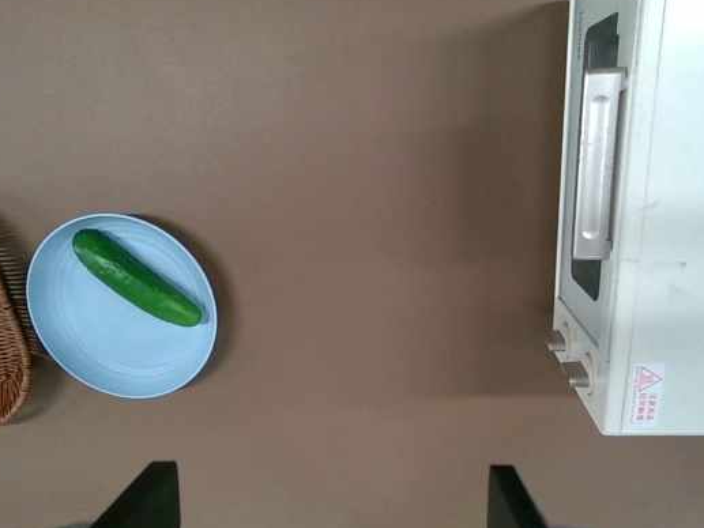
[INFO] point (533, 207) or point (97, 354) in front: point (533, 207)
[INFO] viewer distance to point (225, 208) (cm): 59.4
[INFO] depth reading for point (516, 498) (cm): 11.2
[INFO] distance camera to point (599, 516) (cm): 65.4
[INFO] depth of point (522, 388) (cm): 61.7
